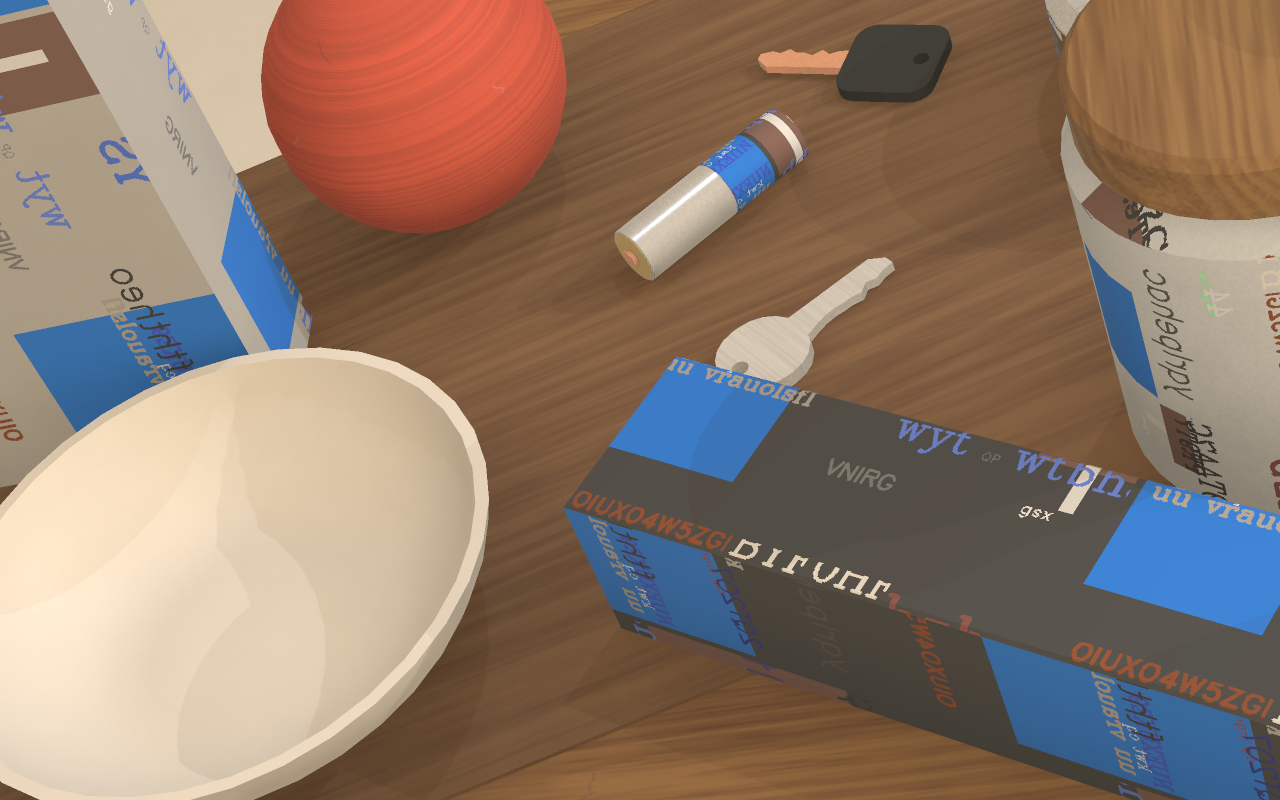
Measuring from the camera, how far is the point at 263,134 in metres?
2.348

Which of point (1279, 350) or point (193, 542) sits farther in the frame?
point (193, 542)

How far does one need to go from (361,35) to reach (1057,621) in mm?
234

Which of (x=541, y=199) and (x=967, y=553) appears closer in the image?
(x=967, y=553)

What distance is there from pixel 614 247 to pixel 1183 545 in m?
0.207

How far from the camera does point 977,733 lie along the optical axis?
0.532 m

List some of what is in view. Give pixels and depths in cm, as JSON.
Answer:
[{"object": "battery", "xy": [711, 194], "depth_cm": 65.4}, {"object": "key", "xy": [876, 63], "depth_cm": 68.3}]

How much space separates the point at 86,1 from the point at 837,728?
0.715ft

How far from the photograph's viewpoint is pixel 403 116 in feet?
2.110

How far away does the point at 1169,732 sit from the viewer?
492 millimetres

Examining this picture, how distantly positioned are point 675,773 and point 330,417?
0.422 feet

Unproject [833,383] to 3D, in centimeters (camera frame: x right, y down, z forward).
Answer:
(4.3, -0.4, 61.7)

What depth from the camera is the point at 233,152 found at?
2.343 m

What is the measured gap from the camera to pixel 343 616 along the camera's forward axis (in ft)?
1.992

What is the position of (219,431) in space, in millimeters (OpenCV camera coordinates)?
(-96, 7, 639)

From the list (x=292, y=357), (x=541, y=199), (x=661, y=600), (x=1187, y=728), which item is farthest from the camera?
(x=541, y=199)

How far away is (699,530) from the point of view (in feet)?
1.777

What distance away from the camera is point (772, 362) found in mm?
622
